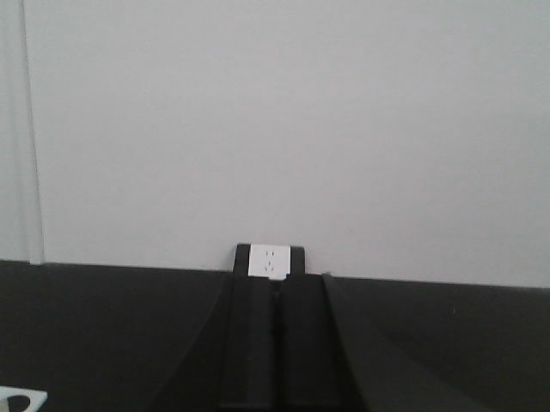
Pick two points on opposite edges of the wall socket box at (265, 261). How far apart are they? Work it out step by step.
True size ~ 8.4 cm
Edges: (249, 261), (290, 263)
Size in the image = sqrt((290 - 249)**2 + (263 - 261)**2) = 41 px
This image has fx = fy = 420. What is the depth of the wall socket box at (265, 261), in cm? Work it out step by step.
Distance = focal length * true size / size in the image = 420 * 8.4 / 41 = 86.0 cm
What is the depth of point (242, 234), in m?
0.92
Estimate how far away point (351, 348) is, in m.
0.08
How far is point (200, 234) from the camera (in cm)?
92.5
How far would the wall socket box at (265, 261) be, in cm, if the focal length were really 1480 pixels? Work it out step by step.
Distance = focal length * true size / size in the image = 1480 * 8.4 / 41 = 303.2 cm
